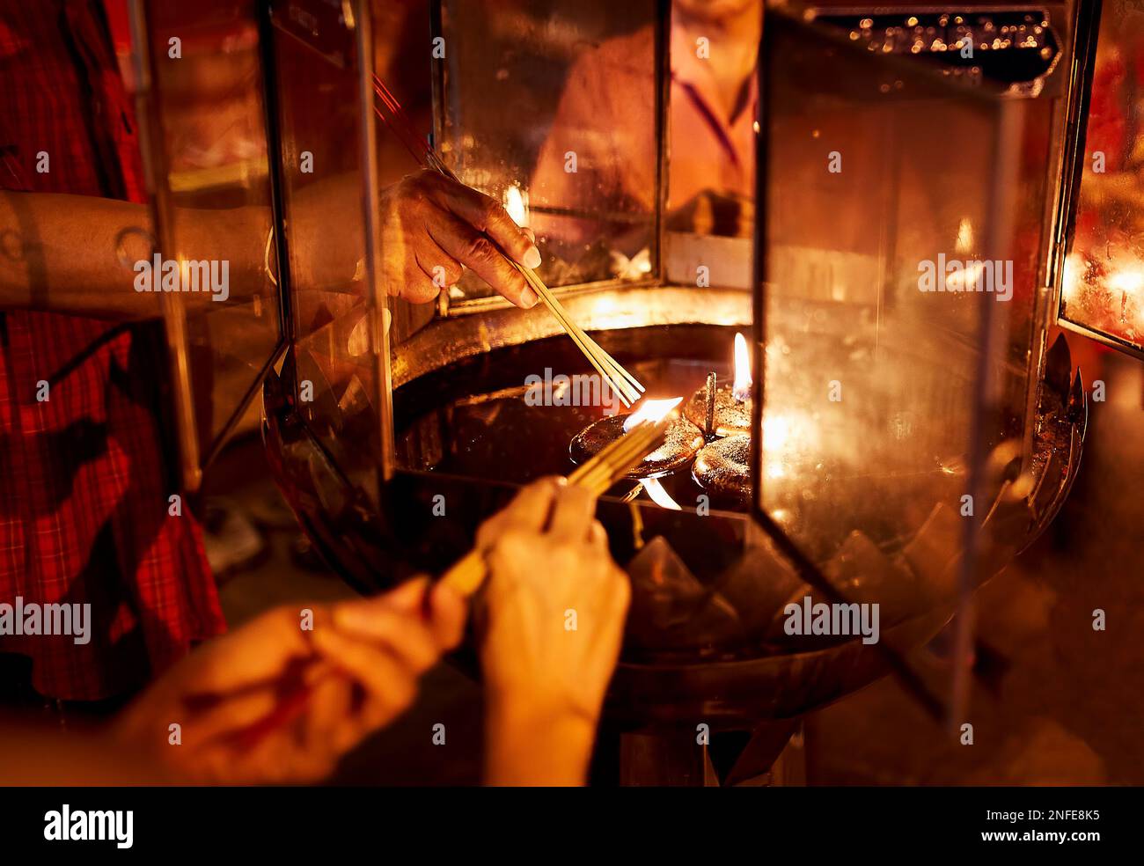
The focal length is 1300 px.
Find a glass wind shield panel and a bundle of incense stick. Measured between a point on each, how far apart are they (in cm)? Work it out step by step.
Glass wind shield panel: pixel (880, 294), depth ≈ 65.5 cm
Bundle of incense stick: pixel (529, 275), depth ≈ 93.4 cm
Gap across the image ≈ 19.1 cm
Depth gap = 93.4 − 65.5 = 27.9 cm
Distance = √(gap across the image² + depth gap²) = √(19.1² + 27.9²) = 33.8 cm
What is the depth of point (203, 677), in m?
0.693
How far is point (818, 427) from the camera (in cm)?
65.7
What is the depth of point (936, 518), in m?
0.647
